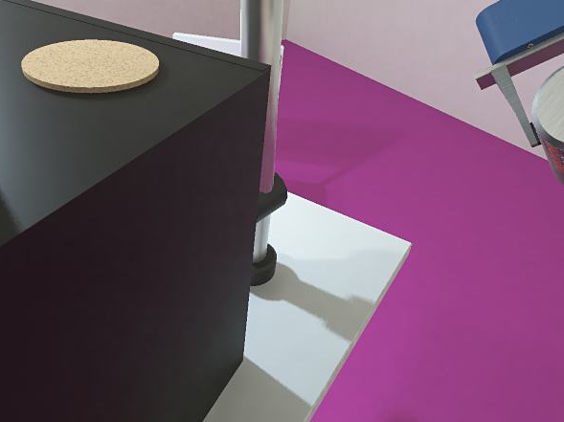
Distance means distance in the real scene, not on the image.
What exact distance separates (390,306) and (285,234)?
51.17 inches

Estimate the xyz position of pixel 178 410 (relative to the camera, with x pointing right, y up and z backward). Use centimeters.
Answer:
(-9.8, -19.0, -46.5)

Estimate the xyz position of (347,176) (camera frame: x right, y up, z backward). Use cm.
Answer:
(36.7, 19.4, -278.6)

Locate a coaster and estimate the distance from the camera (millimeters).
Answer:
(90,66), 354 millimeters

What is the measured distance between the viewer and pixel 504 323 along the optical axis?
1999mm

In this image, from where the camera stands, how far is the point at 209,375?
515 mm

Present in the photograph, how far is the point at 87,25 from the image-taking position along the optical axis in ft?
1.436

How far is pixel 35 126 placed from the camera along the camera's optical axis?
0.935 ft

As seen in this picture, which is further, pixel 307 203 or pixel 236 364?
pixel 307 203

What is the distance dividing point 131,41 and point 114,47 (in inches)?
1.18

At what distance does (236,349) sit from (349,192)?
83.92 inches

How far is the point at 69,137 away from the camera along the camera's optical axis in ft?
0.917

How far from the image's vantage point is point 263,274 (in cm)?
71.5

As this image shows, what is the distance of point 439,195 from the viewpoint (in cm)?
272.7

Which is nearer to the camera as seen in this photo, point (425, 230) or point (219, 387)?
point (219, 387)

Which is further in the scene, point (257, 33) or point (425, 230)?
point (425, 230)

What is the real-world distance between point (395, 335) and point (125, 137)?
1765 mm

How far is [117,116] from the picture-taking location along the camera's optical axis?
0.306 meters
